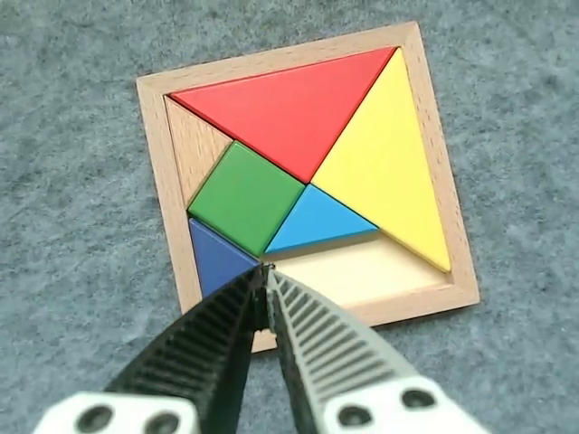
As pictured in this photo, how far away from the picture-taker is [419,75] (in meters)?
0.17

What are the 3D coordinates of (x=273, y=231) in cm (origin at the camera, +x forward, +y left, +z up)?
(16.7, 0.6, -0.6)

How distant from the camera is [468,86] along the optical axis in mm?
179

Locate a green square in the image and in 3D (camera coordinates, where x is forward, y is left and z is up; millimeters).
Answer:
[246, 196], at (168, 18, 8)

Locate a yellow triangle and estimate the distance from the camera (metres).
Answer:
[389, 172], 0.168 metres

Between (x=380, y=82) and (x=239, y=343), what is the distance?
0.400ft

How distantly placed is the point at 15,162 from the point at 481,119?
203 millimetres

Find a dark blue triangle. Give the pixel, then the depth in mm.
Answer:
[215, 260], 167 mm

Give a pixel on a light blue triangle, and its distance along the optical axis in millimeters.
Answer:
[317, 221], 167 millimeters

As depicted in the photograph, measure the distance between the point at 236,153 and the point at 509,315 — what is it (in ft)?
0.44

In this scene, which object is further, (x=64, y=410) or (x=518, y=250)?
(x=518, y=250)

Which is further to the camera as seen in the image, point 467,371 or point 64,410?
point 467,371

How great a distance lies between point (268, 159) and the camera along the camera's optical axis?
0.555 ft

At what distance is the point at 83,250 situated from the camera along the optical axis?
0.18 metres

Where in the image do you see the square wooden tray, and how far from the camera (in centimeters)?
[159, 180], 17.0 centimeters

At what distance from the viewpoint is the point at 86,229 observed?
0.18 metres

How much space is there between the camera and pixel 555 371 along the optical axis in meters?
0.17

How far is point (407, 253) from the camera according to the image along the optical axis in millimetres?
170

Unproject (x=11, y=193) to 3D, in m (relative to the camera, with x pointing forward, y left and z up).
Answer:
(0.177, 0.121, 0.010)

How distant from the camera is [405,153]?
169 mm

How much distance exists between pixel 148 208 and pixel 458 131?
0.14m

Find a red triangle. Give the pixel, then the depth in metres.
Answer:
(289, 104), 0.170 metres

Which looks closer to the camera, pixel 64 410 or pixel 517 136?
pixel 64 410
